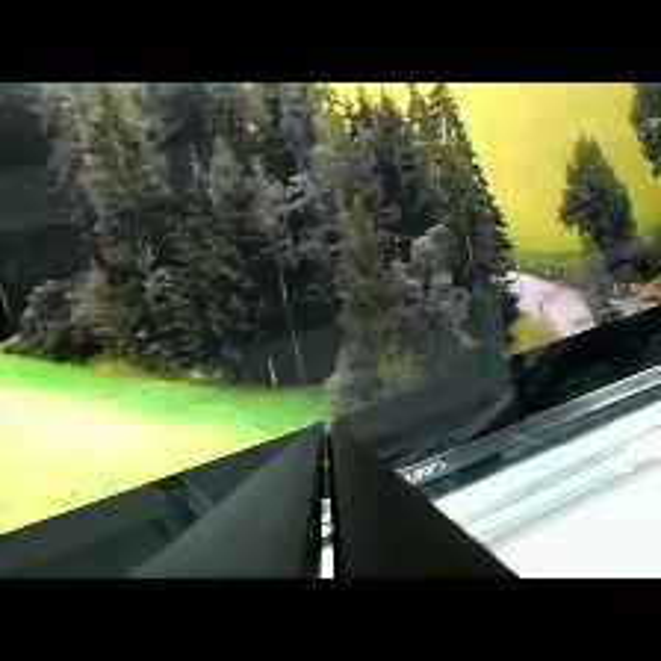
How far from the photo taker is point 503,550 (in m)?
0.415

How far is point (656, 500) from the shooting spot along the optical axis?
18.37 inches
